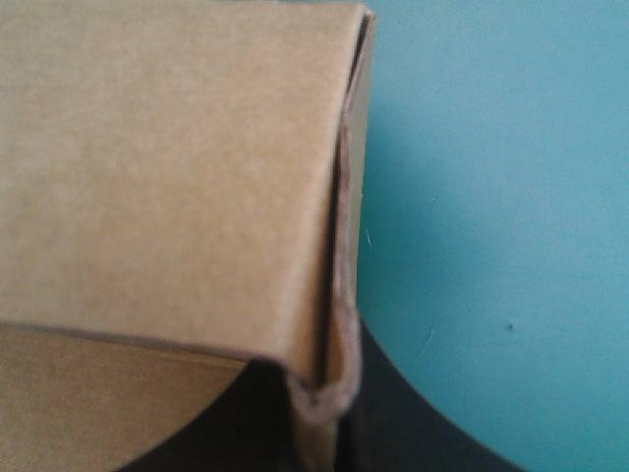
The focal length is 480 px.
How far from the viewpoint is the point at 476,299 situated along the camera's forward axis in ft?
0.716

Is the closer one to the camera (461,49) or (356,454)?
(356,454)

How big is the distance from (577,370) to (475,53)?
14.4 centimetres

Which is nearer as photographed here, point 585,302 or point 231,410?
point 231,410

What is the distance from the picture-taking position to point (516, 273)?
0.704 feet

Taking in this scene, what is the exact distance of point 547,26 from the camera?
206mm

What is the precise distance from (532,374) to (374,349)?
0.502 feet

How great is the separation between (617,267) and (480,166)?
0.232 feet

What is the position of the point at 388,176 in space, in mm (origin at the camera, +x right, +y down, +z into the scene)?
(34, -17, 222)

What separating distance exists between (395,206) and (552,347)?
0.092 meters

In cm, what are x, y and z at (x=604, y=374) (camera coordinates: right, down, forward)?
(12.6, 6.9, 21.1)

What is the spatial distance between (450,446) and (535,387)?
0.177m

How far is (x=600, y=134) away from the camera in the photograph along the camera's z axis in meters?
0.205

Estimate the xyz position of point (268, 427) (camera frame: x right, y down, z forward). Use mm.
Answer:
(-6, 31, 70)

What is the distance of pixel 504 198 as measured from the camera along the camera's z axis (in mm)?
213

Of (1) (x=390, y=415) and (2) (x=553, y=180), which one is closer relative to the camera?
(1) (x=390, y=415)

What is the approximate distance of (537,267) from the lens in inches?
8.38

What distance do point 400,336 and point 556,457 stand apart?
0.281 feet

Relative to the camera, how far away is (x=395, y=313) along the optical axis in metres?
0.225

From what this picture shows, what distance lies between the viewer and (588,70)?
0.204 meters

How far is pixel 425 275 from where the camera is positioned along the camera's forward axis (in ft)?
0.728
